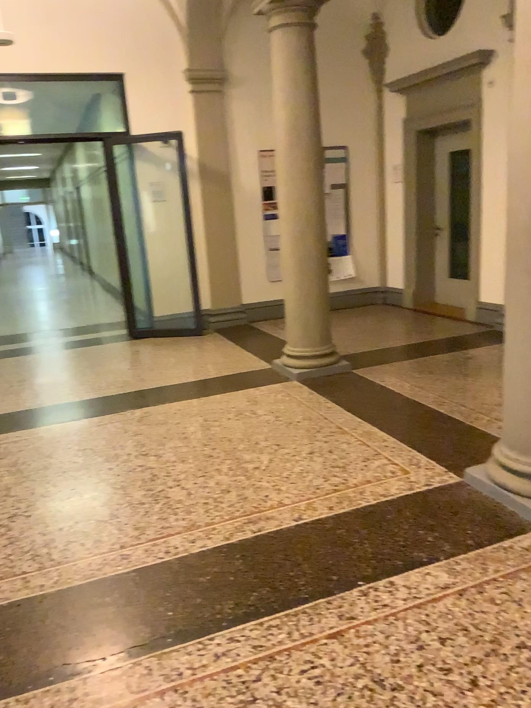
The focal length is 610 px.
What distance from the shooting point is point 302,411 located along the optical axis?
4.33 m

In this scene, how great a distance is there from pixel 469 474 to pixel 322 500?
0.76 metres

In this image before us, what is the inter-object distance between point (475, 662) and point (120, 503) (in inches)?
74.6

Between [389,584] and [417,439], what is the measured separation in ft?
4.79

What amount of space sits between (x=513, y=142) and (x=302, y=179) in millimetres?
2481

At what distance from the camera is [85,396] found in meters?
4.94

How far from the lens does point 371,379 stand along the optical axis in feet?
16.3

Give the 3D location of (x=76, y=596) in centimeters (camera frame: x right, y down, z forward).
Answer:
(-75, 96, 243)

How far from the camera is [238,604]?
2.31m

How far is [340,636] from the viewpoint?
2103 millimetres

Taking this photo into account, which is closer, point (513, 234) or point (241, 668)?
point (241, 668)

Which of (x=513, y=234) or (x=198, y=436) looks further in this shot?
(x=198, y=436)

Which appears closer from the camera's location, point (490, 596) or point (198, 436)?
point (490, 596)

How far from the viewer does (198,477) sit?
11.2 ft

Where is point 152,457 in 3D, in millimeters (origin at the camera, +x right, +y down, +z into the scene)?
(-692, 630, 3742)

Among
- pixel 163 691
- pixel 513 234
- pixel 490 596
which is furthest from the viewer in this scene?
pixel 513 234

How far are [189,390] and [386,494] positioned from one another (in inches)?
89.8

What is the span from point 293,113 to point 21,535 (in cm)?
364

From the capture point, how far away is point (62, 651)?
2133 mm

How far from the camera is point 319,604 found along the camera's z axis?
227 cm

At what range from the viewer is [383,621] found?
7.07ft

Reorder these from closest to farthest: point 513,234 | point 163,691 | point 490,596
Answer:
point 163,691 < point 490,596 < point 513,234

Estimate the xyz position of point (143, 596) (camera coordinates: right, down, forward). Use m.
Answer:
(-0.48, 0.95, 2.40)
